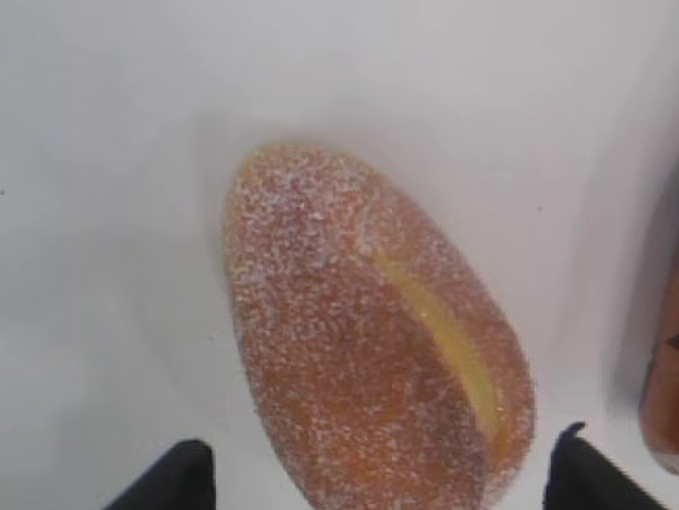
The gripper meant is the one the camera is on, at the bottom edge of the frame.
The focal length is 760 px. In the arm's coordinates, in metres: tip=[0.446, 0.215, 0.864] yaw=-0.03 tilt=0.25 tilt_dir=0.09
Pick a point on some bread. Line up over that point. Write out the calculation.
Bread: at (386, 365)
Where the gripper would land: (336, 390)
Gap right in the image ~ 0.010 m
Gap up in the image ~ 0.004 m
Image right, in the arm's axes = (cos(yaw), sin(yaw)) = (cos(-0.03), sin(-0.03)) = (1.000, -0.030)
Image up, in the arm's axes = (-sin(yaw), cos(yaw)) = (0.030, 1.000)
Move = gap right * image right + gap up * image up = 0.010 * (1.000, -0.030) + 0.004 * (0.030, 1.000) = (0.010, 0.004) m
Goal = tip + move = (0.446, 0.215) + (0.010, 0.004) = (0.456, 0.219) m
Distance to move = sqrt(0.010**2 + 0.004**2) = 0.011 m
Lined up to begin with (within 0.02 m)? 0.011 < 0.02, so yes
